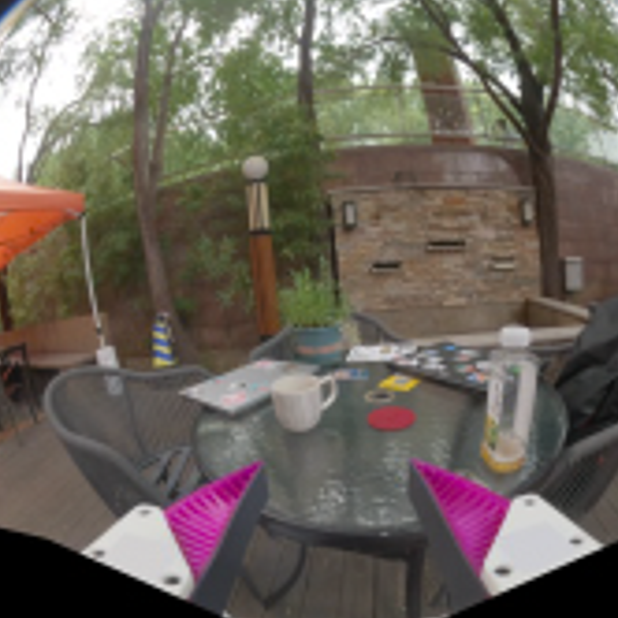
[INFO] the dark bag at (608, 362) camera depth: 51.3 cm
[INFO] the stone wall at (441, 228) camera depth: 315.5 cm
[INFO] the white pitcher at (299, 400) depth from viewpoint: 51.2 cm
[INFO] lens-to-spot at (329, 403) distance: 64.2 cm
[INFO] distance camera to the spot at (180, 348): 329.2 cm
